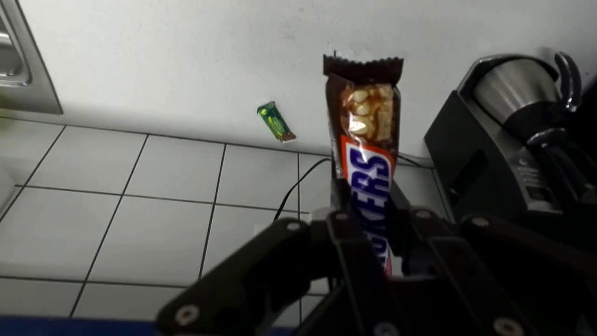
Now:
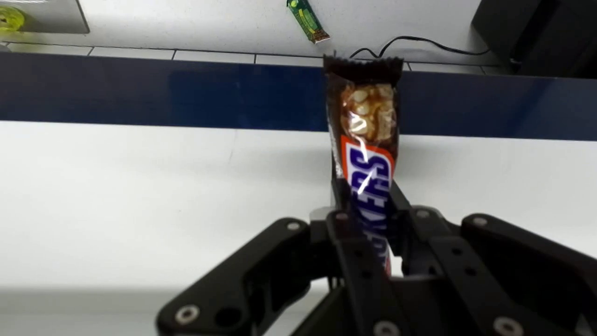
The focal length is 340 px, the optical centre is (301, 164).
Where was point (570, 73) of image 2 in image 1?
hidden
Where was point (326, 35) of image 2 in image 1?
[293, 137]
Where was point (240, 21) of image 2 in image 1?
[213, 118]
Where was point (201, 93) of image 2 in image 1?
out of view
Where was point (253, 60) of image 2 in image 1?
[224, 148]
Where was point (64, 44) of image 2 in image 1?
[35, 120]
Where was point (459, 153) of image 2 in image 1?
out of view
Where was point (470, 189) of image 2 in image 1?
out of view
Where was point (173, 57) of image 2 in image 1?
[146, 140]
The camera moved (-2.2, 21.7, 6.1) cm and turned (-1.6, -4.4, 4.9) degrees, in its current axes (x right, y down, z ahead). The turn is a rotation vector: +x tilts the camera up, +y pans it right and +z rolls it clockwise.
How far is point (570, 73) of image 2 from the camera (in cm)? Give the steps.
In image 1: hidden, so can't triangulate
Depth ~ 54.8 cm
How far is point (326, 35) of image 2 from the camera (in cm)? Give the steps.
In image 1: (293, 137)
Lens distortion: small
Without the rotation = (293, 137) rotated by (1.6, 4.4, -4.9) degrees = (316, 127)
Disparity in y = 127 - 35 = 92 px
Pixels from centre = 127 - 164 = -37 px
Depth = (focal length * move down - pixels from centre * move ahead) / disparity = (340 * 21.7 - (-37) * 6.1) / 92 = (7378 - (-225.7)) / 92 = 7603.7 / 92 = 82.6 cm
